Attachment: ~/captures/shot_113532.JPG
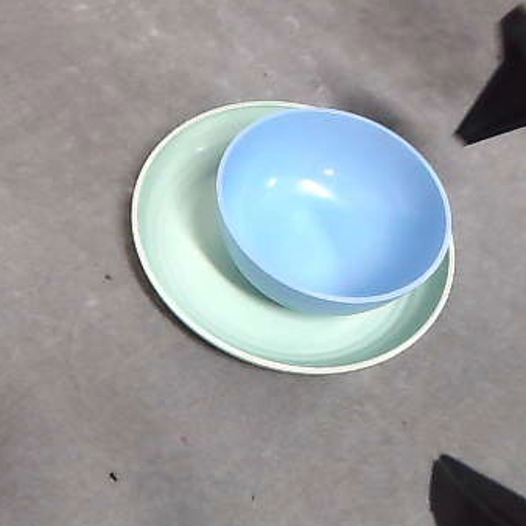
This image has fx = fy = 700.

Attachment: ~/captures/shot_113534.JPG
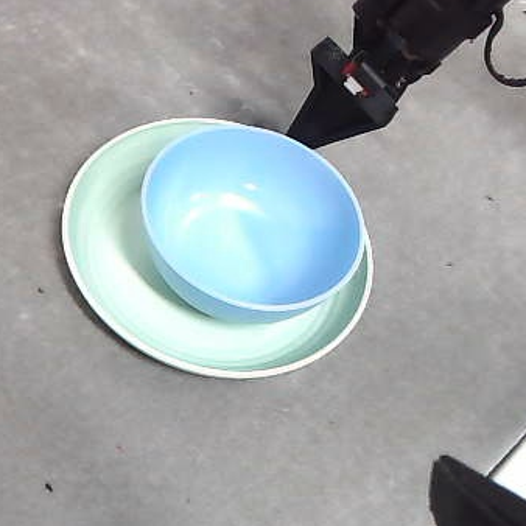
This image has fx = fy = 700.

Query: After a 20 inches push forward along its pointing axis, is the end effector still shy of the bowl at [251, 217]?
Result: No.
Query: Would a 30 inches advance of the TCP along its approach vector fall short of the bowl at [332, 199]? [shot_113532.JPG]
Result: No.
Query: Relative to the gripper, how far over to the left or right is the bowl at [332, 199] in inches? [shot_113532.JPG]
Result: Right 3.9 inches.
